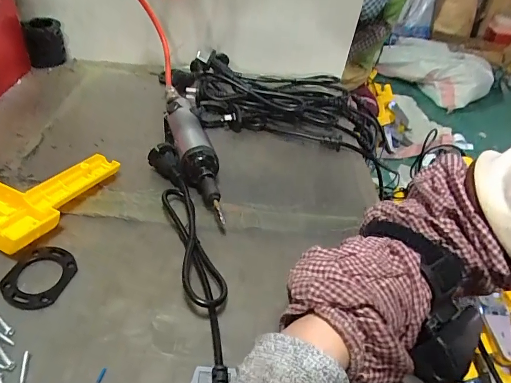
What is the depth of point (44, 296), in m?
0.314
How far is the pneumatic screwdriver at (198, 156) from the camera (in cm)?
45.7
